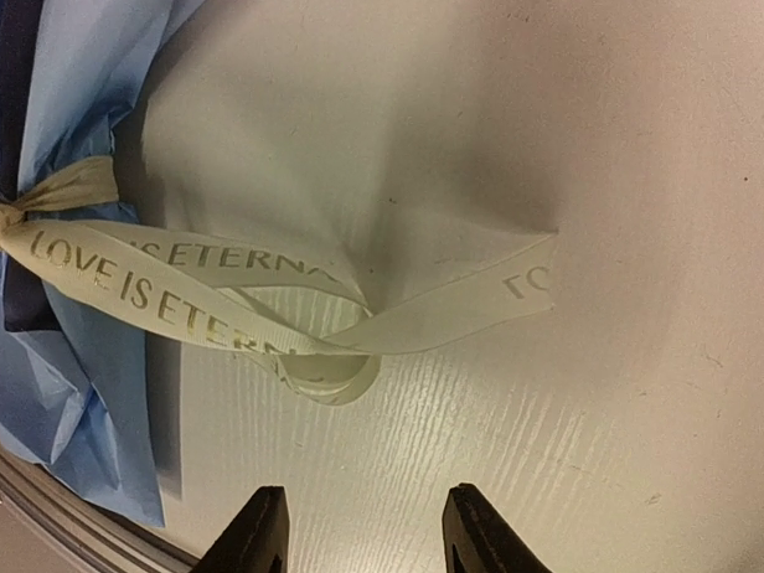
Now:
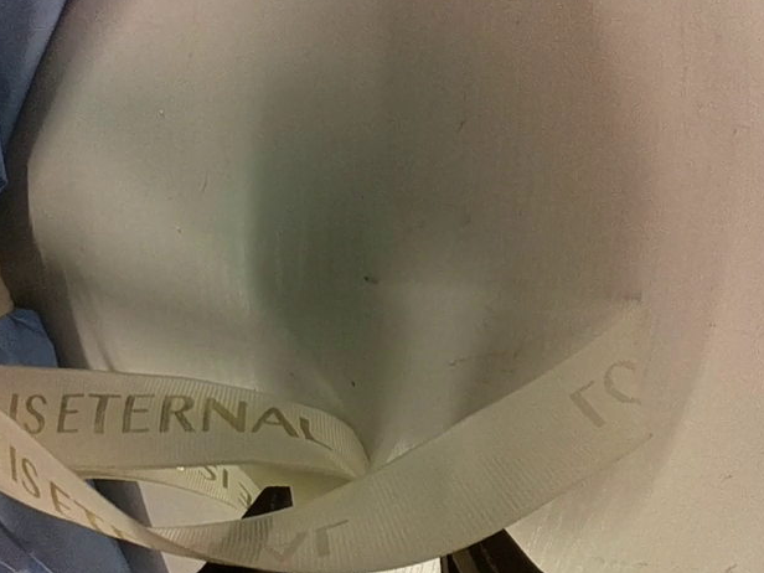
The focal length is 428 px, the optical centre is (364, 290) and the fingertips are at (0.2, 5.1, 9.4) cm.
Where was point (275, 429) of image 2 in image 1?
[321, 275]
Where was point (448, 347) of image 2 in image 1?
[436, 250]
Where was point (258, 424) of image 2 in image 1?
[311, 271]
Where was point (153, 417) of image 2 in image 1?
[242, 259]
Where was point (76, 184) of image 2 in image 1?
[189, 119]
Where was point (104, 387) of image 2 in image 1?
[206, 242]
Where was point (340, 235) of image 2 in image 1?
[377, 172]
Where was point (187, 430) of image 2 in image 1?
[265, 268]
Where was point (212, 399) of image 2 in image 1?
[282, 256]
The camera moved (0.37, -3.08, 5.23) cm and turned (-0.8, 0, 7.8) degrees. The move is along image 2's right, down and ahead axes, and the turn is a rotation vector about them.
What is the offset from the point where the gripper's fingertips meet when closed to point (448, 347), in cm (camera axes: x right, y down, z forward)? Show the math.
Same point in image 1: (436, 250)
Lens distortion: small
Corrected for the turn = (436, 250) rotated by (0.8, 0, -7.8) degrees = (430, 235)
Parallax in y = 235 - 347 = -112 px
Pixels from centre = 235 - 290 = -55 px
Depth = (focal length × move down - pixels from centre × move ahead) / parallax = (428 × (-3.08) - (-55) × 5.23) / (-112) = (-1318.24 - (-287.65)) / (-112) = -1030.59 / (-112) = 9.2 cm
Right of the camera = (x - centre x) × depth / focal length = (448 - 364) × 9.2 / 428 = 1.8 cm
Down from the camera = (y - centre y) × depth / focal length = (347 - 290) × 9.2 / 428 = 1.2 cm
From the fingertips = (right, down, depth) - fingertips = (1.8, 1.2, 9.2) - (0.2, 5.1, 9.4) = (1.6, -3.9, -0.2) cm
Between the fingers? no
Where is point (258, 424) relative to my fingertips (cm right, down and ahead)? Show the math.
Same point in image 1: (311, 271)
Lens distortion: small
Corrected for the turn = (311, 271) rotated by (0.8, 0, -7.8) degrees = (308, 272)
Parallax in y = 272 - 424 = -152 px
Pixels from centre = 272 - 290 = -18 px
Depth = (focal length × move down - pixels from centre × move ahead) / parallax = (428 × (-3.08) - (-18) × 5.23) / (-152) = (-1318.24 - (-94.14)) / (-152) = -1224.1 / (-152) = 8.1 cm
Right of the camera ≈ -2.1 cm
Down from the camera ≈ 2.7 cm
From the fingertips = (right, down, depth) - fingertips = (-2.1, 2.7, 8.1) - (0.2, 5.1, 9.4) = (-2.3, -2.4, -1.3) cm
Between the fingers? no
